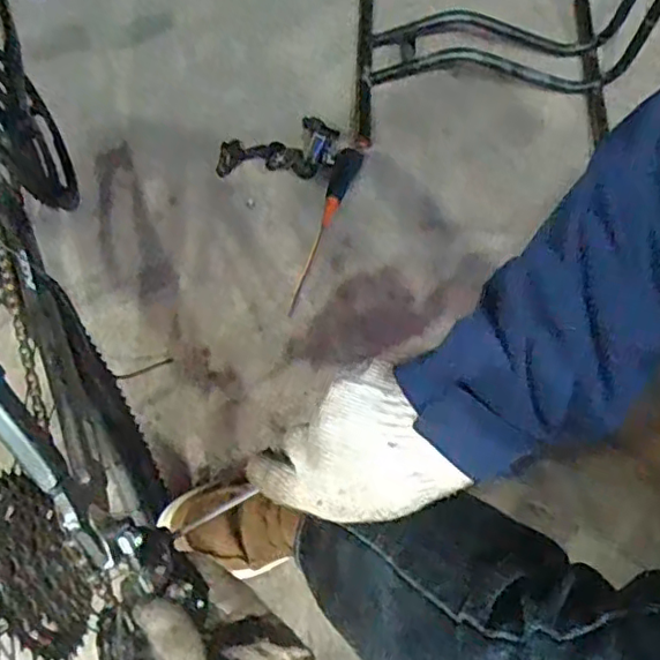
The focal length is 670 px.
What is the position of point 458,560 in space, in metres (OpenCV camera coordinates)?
(0.071, 0.126, 0.370)

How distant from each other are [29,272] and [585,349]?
0.414 m

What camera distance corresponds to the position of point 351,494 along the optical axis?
1.293 feet

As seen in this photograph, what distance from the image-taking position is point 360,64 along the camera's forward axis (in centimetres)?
103.8

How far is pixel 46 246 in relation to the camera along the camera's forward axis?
2.964ft

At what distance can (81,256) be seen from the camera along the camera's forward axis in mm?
914

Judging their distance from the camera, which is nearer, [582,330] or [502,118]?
[582,330]

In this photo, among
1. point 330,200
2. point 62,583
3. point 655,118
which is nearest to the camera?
point 655,118

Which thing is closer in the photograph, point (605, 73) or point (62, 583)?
point (62, 583)

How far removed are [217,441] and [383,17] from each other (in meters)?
0.763

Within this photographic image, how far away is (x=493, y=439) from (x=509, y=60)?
0.822m

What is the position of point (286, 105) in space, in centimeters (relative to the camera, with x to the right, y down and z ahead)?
(-6.7, -34.5, 103.7)

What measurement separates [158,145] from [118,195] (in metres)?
0.109

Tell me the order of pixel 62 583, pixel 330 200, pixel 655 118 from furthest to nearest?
pixel 330 200, pixel 62 583, pixel 655 118

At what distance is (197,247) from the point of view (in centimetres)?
94.6

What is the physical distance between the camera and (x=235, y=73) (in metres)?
1.071

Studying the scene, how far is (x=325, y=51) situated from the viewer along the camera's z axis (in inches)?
41.78

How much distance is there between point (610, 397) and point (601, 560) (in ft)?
1.536

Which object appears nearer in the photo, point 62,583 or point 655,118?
point 655,118

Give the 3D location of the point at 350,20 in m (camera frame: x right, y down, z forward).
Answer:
(0.034, -0.517, 1.126)

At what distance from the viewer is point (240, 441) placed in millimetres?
822

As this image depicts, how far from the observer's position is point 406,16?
3.639ft

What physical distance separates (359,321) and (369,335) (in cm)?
2.3
